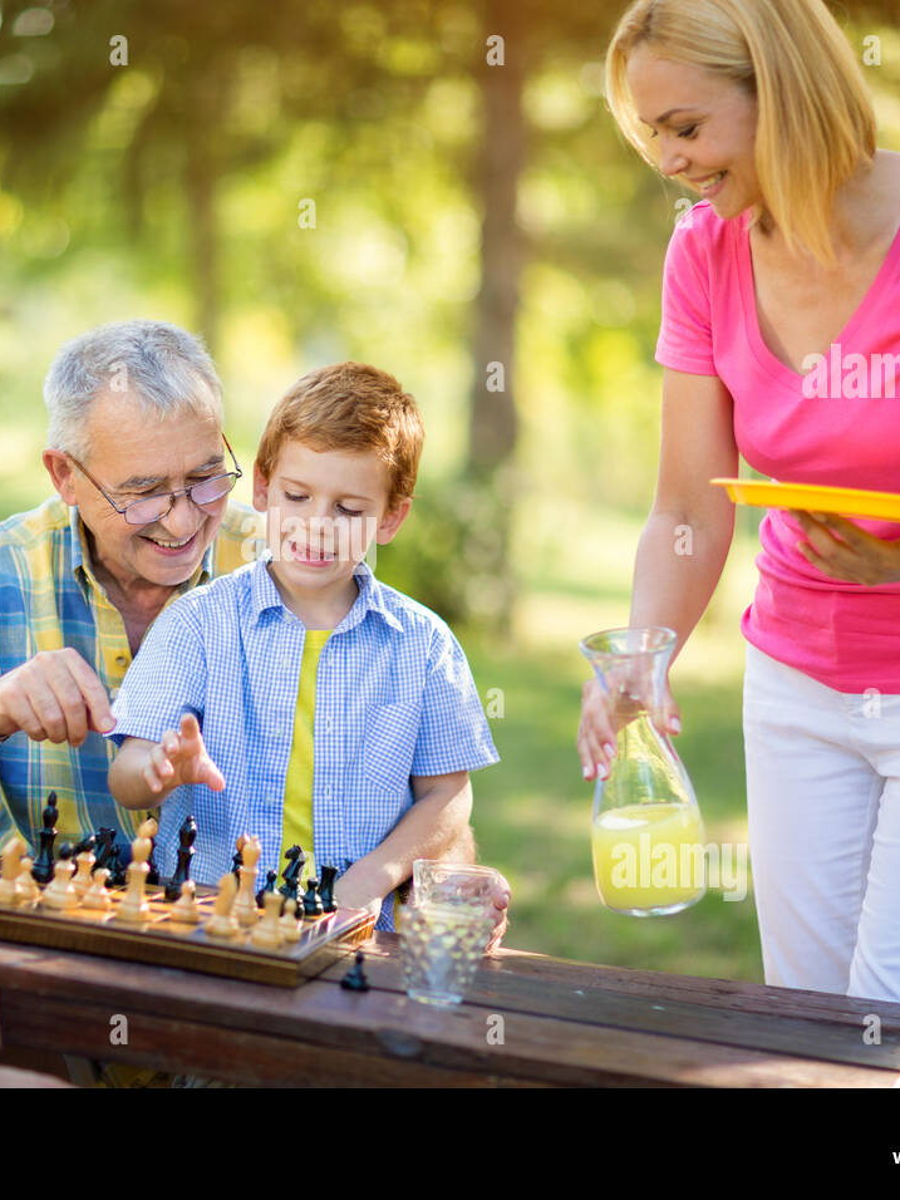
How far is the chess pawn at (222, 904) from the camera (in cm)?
247.7
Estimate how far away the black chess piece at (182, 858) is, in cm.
270.7
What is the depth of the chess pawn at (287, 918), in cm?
246.9
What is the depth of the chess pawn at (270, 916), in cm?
244.1
